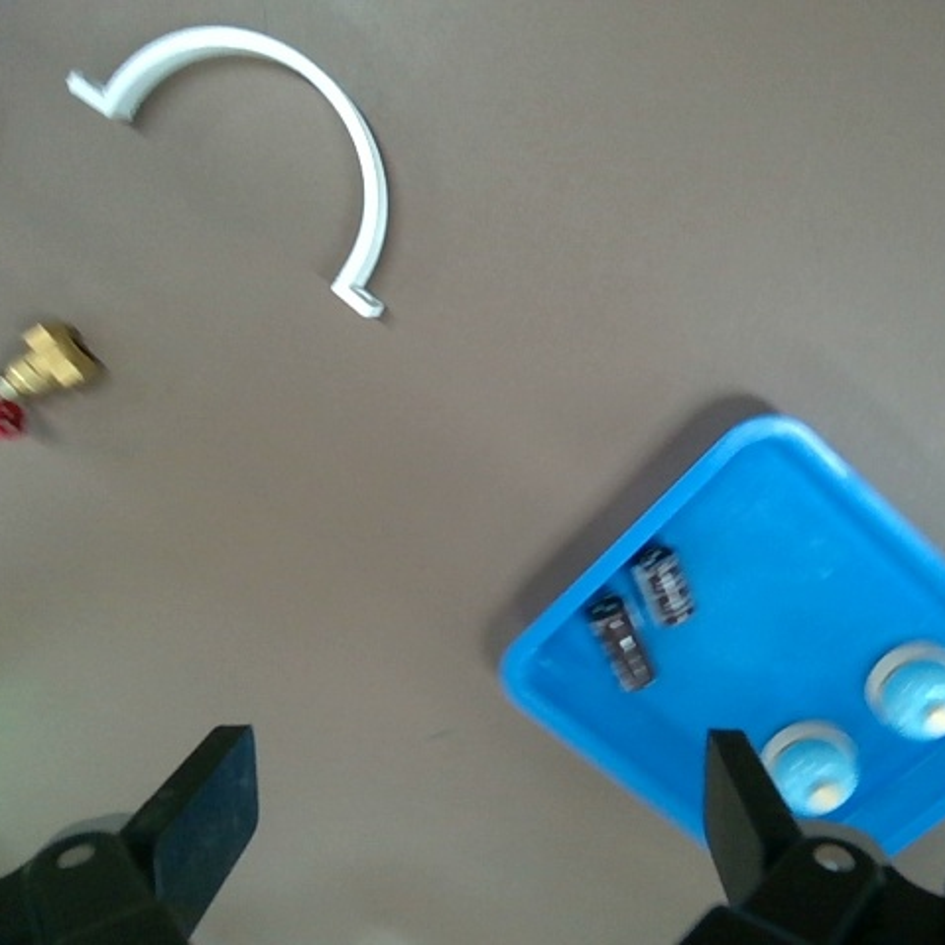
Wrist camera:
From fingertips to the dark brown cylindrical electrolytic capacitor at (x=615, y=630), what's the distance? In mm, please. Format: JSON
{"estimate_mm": 348}
